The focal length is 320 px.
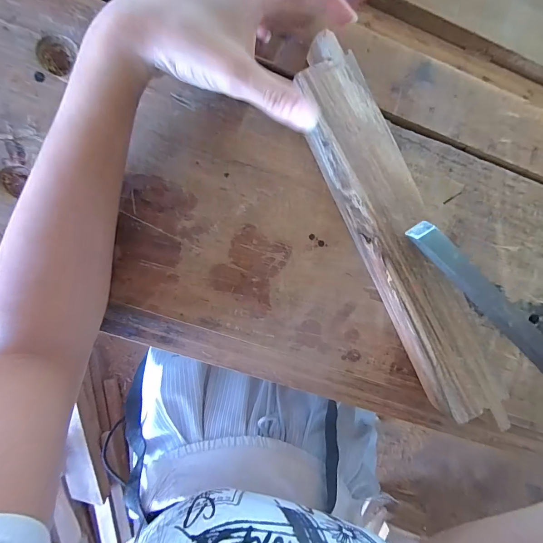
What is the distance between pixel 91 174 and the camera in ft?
0.595

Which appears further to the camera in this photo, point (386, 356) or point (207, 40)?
point (386, 356)

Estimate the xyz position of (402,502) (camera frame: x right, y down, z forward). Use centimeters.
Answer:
(48.0, 84.3, 115.6)

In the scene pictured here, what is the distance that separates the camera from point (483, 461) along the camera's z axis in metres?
1.217

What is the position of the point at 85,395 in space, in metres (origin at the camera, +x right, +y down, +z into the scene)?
(-0.574, 0.383, 0.976)

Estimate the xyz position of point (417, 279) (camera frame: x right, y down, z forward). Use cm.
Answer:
(10.5, 0.6, 22.9)

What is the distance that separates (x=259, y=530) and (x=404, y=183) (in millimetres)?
255

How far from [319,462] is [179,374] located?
19.8cm

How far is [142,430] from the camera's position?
1.254ft

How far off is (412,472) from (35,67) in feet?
4.794

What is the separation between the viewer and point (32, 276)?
184 mm

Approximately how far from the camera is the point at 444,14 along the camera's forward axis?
25.4cm

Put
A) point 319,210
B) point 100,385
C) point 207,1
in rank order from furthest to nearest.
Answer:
point 100,385, point 319,210, point 207,1

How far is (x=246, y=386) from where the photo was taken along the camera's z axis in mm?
407

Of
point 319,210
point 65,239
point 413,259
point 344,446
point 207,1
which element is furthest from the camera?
point 344,446

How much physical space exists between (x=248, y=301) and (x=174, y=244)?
72mm

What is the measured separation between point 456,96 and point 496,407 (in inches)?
9.76

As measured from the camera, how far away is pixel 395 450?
1.161 meters

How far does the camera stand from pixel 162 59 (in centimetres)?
16.7

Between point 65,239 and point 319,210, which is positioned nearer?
point 65,239

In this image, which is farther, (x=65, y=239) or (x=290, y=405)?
(x=290, y=405)

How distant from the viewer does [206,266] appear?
0.810ft

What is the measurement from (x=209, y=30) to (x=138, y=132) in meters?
0.097
